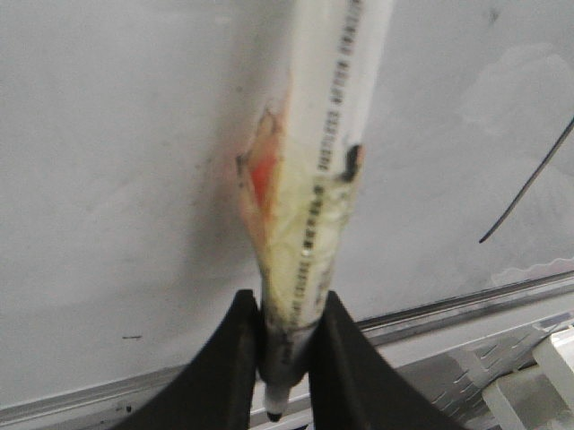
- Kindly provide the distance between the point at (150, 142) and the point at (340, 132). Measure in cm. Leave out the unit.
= 3.7
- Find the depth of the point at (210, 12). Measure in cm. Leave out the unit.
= 7.2
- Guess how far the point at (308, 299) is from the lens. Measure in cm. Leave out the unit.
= 8.6
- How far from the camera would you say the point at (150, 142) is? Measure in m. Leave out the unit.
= 0.084
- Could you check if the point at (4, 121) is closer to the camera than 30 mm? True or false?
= false
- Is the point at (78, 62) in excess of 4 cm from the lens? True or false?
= true
